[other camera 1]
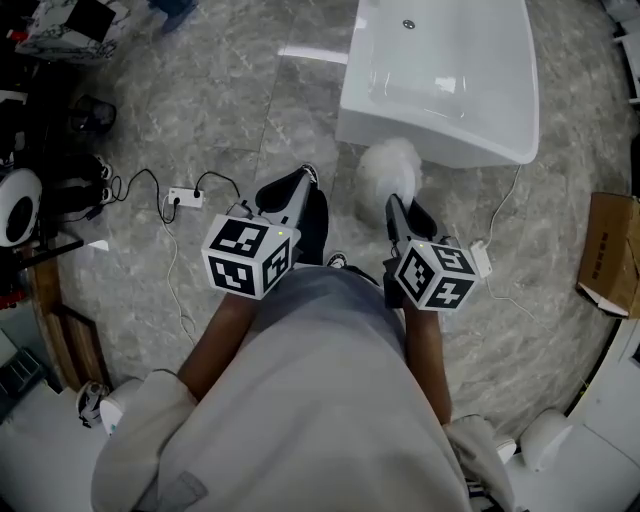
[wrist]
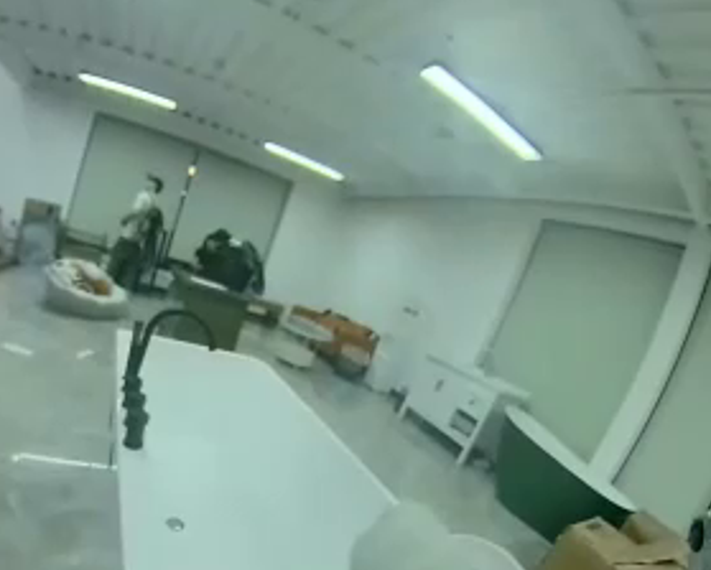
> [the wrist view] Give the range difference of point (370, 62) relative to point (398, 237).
approx. -2.52 m
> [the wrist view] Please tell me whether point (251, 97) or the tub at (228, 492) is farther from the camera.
point (251, 97)
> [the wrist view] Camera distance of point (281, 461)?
approx. 0.92 m
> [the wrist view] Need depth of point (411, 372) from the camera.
approx. 4.71 m
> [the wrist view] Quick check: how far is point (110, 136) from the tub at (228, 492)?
approx. 6.62 m
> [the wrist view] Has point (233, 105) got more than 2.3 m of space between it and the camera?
yes
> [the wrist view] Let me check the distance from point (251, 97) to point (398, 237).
approx. 2.71 m
